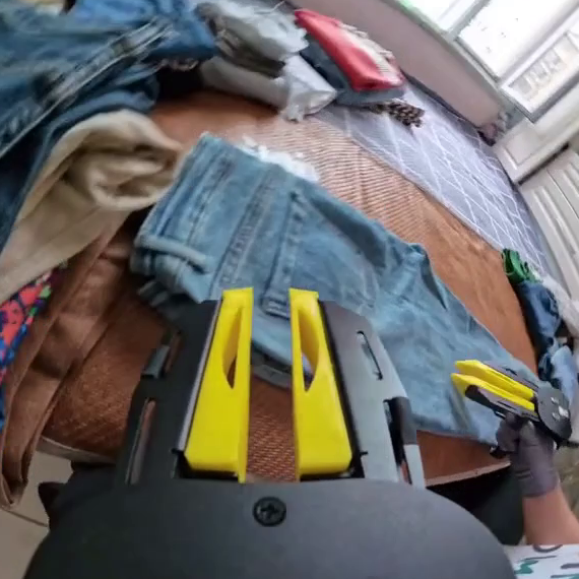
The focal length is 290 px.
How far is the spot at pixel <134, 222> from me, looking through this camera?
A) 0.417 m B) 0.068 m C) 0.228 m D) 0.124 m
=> A
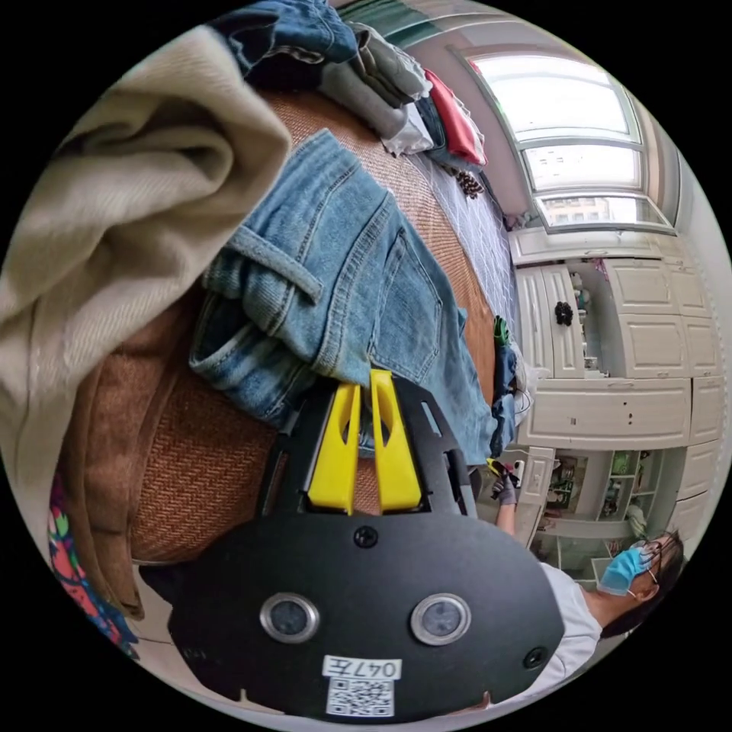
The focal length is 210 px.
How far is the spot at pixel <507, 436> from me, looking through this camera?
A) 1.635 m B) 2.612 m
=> A
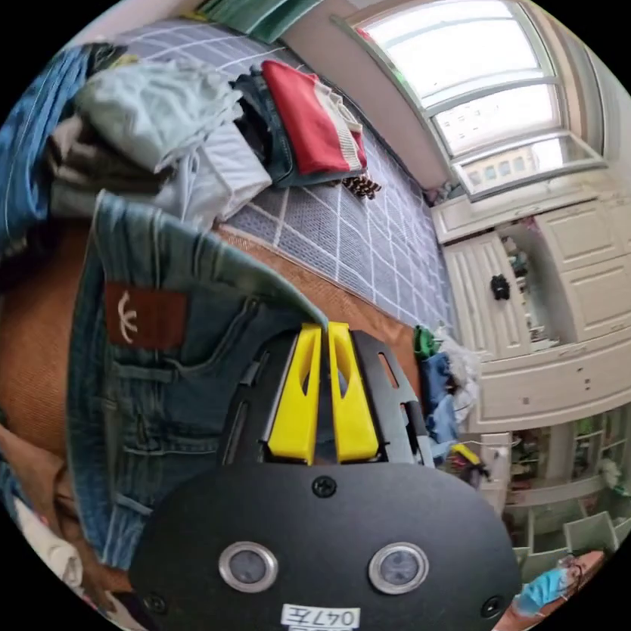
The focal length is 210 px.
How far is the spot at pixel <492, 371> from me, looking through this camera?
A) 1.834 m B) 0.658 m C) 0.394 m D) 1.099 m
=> A
